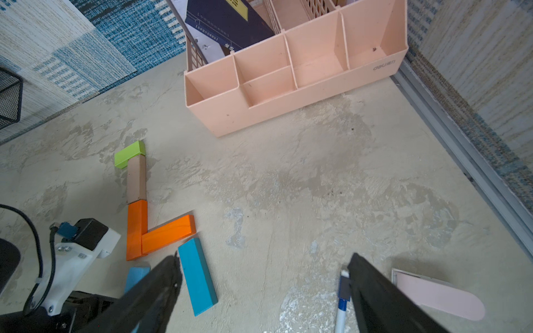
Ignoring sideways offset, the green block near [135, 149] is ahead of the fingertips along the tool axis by 29.0 cm.
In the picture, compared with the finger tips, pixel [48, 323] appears lower.
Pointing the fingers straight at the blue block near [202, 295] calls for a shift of 8.4 cm left and 17.3 cm down.
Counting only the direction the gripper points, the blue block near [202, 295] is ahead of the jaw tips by 9.0 cm.
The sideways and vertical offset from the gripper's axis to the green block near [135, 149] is 26.4 cm left and 5.6 cm down.
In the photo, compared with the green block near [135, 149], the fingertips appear lower.
